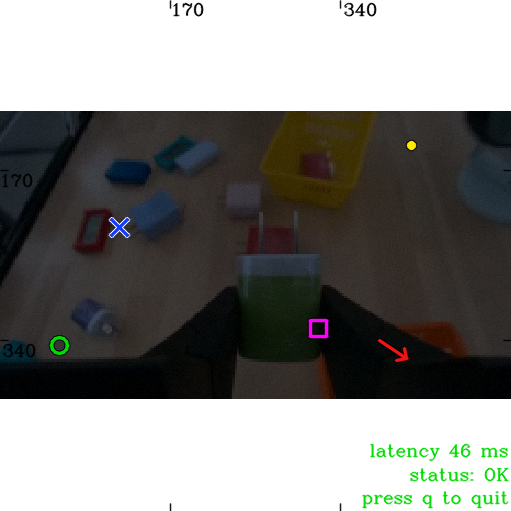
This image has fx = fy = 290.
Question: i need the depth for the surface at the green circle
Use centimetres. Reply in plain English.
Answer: The distance from the camera to the surface at the green circle comes out to 31.8 centimetres.

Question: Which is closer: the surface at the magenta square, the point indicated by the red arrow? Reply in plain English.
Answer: For the surface at the magenta square versus the point indicated by the red arrow, closer to the camera is the point indicated by the red arrow.

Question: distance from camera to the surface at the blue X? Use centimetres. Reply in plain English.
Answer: Relative to the camera, the surface at the blue X sits at a depth of 39.3 centimetres.

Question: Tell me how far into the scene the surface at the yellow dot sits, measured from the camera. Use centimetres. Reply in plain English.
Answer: The distance between the lens and the surface at the yellow dot is 40.2 centimetres.

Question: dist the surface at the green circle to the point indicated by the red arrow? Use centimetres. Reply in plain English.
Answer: The Euclidean distance from the surface at the green circle to the point indicated by the red arrow measures 36.9 centimetres.

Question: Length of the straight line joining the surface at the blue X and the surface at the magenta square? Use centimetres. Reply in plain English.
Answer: The surface at the blue X and the surface at the magenta square are 37.2 centimetres apart.

